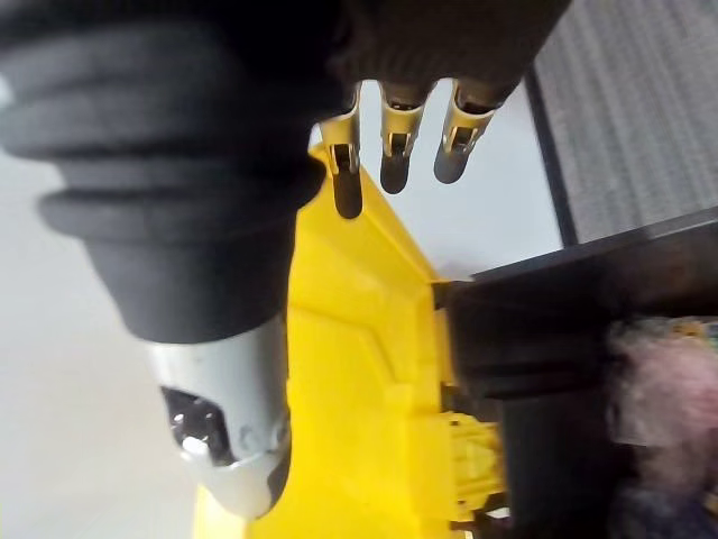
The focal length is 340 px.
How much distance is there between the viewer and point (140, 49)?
37 millimetres

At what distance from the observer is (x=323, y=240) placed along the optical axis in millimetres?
163

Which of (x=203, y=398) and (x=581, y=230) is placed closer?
(x=203, y=398)

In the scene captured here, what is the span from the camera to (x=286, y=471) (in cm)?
8.2

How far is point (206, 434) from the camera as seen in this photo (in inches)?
2.51

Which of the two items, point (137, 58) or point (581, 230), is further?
point (581, 230)

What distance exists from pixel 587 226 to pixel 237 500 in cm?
68.4

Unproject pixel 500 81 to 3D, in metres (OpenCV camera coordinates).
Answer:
(0.033, -0.043, 0.074)

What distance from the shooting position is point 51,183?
0.885 ft

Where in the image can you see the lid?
(348, 383)

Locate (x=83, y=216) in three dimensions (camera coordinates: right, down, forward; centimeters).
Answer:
(-3.6, -0.9, 4.6)

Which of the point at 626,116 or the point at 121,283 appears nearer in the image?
the point at 121,283

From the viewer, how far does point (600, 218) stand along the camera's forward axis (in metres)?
0.569

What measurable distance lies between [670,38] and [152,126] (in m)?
0.769

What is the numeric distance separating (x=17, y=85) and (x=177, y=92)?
0.066ft

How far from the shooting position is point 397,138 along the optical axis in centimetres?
13.2

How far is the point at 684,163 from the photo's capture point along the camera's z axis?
47.9cm

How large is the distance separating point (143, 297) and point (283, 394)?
35mm
